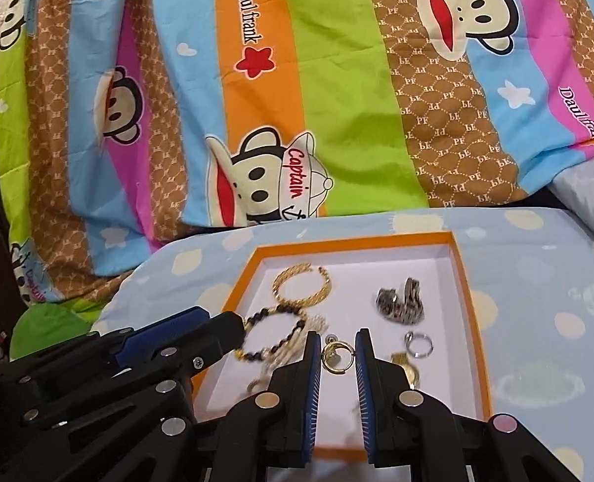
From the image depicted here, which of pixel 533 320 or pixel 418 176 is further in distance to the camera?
pixel 418 176

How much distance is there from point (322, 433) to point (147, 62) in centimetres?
73.3

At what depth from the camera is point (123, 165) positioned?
592mm

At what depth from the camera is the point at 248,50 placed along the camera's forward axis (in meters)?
0.461

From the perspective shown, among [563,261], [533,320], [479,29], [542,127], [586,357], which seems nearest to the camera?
[586,357]

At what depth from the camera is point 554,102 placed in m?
0.347

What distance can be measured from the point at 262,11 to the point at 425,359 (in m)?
0.593

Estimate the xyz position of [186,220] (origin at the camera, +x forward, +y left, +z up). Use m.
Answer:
(0.532, 0.201, 0.040)

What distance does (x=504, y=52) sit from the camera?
36.5 cm

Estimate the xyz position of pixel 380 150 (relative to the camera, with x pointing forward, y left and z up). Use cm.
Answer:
(43.5, -12.2, 13.8)

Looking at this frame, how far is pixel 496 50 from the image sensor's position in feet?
1.210

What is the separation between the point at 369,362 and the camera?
0.306 feet

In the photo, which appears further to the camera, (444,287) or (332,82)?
(332,82)

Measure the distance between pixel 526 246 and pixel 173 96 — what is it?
2.051ft

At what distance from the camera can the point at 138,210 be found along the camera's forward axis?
23.57 inches

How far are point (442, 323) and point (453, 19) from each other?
0.511 meters

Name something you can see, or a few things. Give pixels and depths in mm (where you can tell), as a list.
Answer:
- silver watch (398, 305): 234 mm
- orange-rimmed white tray (469, 321): 192 mm
- pendant (337, 354)
- dark bead bracelet (270, 334)
- striped cartoon-monkey blanket (336, 83): 443 mm
- gold cuff bracelet (304, 285)

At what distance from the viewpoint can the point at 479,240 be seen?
0.291m
